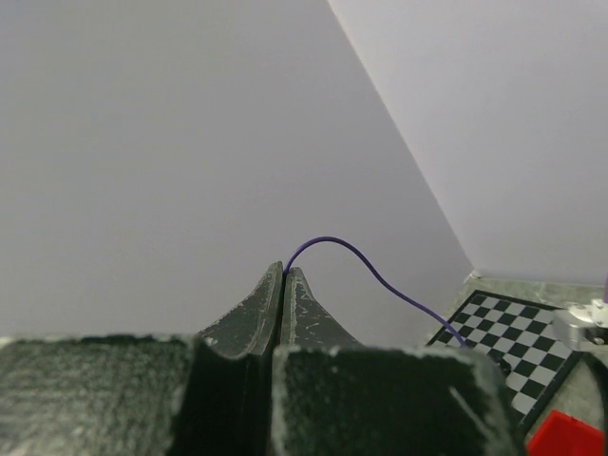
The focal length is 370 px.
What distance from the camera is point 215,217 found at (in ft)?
2.34

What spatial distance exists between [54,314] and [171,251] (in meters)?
0.20

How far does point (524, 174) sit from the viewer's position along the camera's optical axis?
32.84 inches

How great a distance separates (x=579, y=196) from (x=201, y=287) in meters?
0.80

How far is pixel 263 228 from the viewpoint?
0.77 meters

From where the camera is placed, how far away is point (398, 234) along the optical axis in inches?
38.50

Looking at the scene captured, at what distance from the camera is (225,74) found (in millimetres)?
727

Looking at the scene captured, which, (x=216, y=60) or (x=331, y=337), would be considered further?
(x=216, y=60)

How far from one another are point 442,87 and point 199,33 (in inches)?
21.08

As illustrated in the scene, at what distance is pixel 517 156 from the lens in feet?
2.69

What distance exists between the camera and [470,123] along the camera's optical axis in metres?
0.85

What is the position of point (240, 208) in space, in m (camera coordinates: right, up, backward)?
(-0.123, 0.043, -0.741)

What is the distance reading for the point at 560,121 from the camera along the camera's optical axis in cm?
71.6

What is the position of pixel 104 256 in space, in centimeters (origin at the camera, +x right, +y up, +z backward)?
(-32.6, -4.2, -60.9)

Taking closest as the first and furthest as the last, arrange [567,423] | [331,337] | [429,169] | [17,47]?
[331,337] → [17,47] → [567,423] → [429,169]

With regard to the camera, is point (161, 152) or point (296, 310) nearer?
point (296, 310)

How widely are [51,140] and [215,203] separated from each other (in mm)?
278
